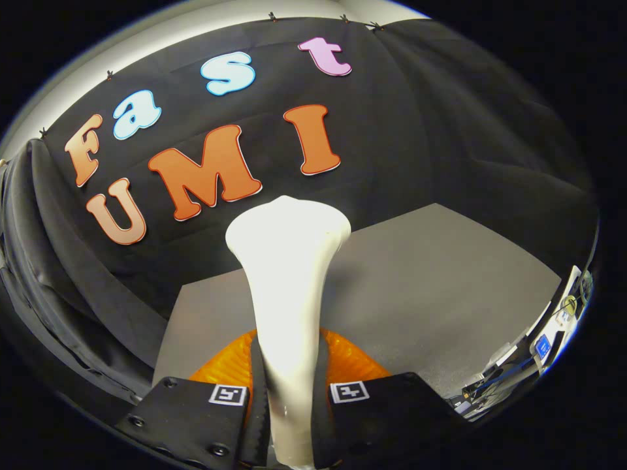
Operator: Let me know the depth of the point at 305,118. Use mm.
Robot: Approx. 548 mm
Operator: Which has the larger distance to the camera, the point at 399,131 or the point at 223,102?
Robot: The point at 399,131
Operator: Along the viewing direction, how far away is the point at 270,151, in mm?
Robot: Approx. 569 mm
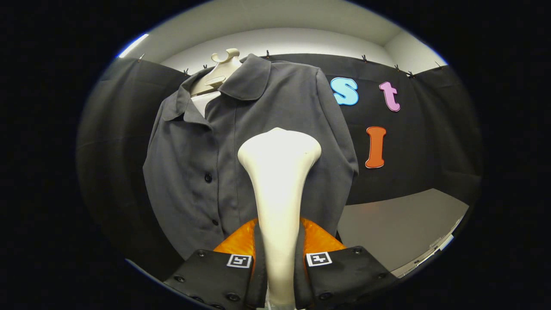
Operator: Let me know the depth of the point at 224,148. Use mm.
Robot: Approx. 204 mm
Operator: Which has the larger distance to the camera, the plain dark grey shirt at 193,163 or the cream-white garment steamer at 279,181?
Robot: The plain dark grey shirt
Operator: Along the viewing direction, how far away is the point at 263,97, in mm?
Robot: Approx. 196 mm
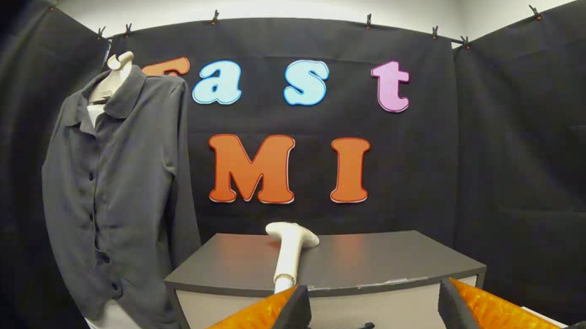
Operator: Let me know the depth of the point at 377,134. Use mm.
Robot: Approx. 1218 mm
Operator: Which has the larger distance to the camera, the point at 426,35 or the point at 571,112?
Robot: The point at 426,35
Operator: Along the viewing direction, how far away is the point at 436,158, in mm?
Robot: Approx. 1188 mm
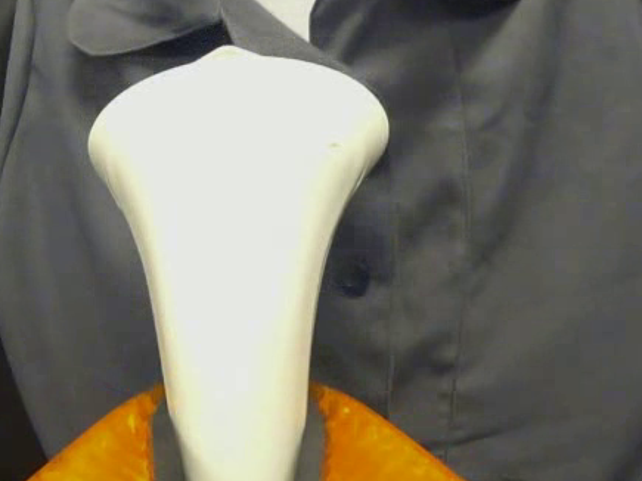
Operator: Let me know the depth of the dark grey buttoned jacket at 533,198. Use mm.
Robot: Approx. 202 mm
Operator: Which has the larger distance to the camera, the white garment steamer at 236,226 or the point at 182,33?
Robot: The point at 182,33
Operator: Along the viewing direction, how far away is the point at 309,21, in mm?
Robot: Approx. 199 mm
